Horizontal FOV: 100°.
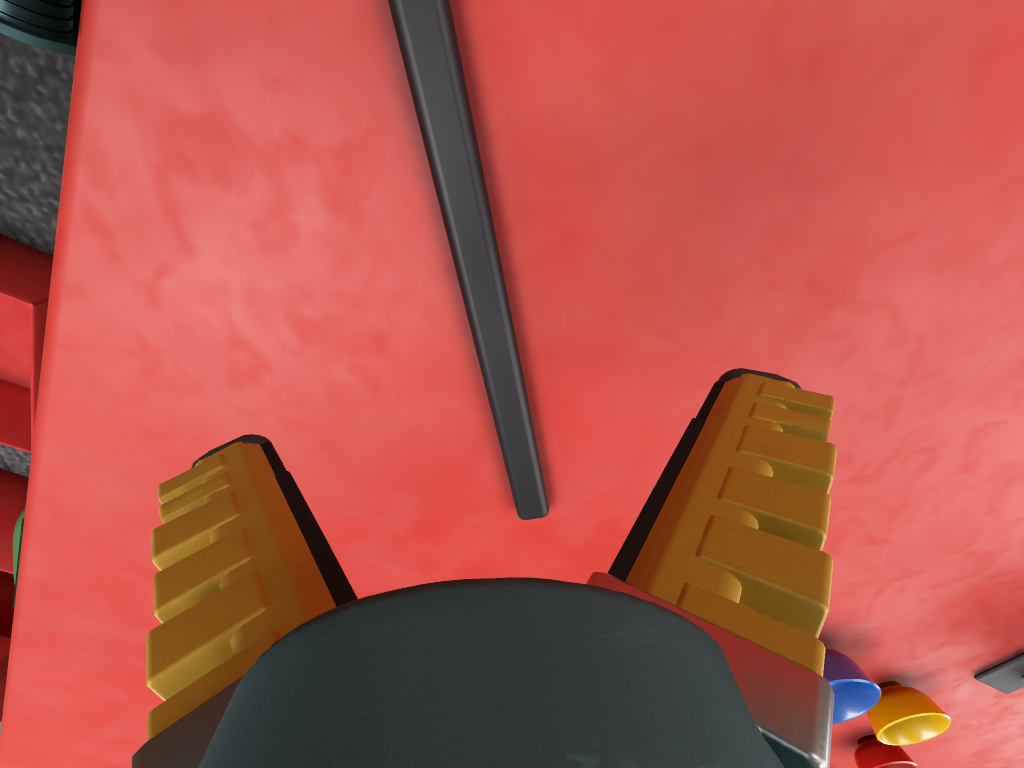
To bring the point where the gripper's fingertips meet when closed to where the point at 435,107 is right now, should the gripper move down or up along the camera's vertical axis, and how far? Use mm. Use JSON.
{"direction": "up", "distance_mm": 123}

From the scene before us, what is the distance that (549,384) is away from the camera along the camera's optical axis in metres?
0.239

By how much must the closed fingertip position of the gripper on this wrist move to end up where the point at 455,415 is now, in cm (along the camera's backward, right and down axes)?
(-13.1, -2.9, 0.1)

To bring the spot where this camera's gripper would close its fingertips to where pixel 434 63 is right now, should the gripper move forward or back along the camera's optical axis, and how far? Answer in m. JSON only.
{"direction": "forward", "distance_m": 0.039}

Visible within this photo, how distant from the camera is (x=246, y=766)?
0.116 ft

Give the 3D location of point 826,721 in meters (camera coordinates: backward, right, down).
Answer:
(-0.042, 0.031, 0.034)

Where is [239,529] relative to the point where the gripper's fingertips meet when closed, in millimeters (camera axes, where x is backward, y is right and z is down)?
(38, -46, 9)

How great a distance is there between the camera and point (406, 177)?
185 millimetres

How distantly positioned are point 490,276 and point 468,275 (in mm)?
10

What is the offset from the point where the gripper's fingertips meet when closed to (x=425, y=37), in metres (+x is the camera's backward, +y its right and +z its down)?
(-0.035, -0.027, -0.141)

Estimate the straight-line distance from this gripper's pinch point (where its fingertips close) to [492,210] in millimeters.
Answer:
123

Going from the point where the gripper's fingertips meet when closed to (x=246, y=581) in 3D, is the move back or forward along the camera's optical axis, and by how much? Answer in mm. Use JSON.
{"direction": "back", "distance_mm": 49}

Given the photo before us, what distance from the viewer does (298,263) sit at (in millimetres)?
202

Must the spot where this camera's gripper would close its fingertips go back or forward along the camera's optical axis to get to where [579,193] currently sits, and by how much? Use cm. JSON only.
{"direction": "forward", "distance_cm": 7.4}

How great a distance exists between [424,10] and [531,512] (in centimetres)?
24.9

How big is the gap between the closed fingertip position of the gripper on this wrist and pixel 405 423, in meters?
0.145

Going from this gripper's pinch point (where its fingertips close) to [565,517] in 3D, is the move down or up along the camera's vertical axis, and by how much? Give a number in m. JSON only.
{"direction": "down", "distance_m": 0.074}

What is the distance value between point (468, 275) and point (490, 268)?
11 millimetres

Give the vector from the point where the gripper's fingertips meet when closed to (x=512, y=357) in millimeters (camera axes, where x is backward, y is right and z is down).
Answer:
(-101, 5, -31)

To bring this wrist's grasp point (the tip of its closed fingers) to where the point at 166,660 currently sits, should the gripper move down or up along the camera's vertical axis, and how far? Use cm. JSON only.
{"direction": "down", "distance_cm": 2.0}
